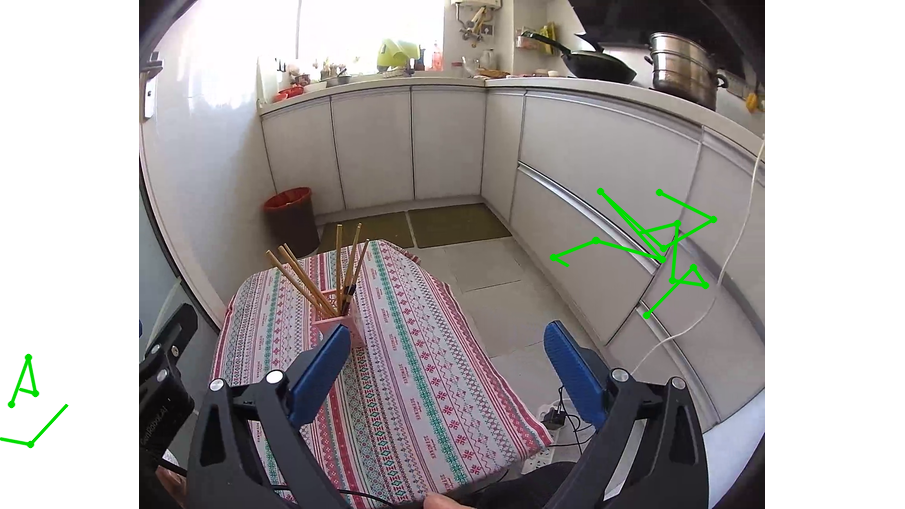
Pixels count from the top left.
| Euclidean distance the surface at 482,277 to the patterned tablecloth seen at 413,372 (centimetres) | 63 |
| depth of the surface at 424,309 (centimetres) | 50 |
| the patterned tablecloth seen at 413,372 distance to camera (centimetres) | 39 |
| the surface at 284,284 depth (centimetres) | 54 |
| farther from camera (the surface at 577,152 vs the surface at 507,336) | surface at 507,336 |
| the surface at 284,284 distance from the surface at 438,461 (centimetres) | 56 |
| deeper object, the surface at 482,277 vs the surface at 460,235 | surface at 460,235 |
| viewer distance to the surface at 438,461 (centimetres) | 26 |
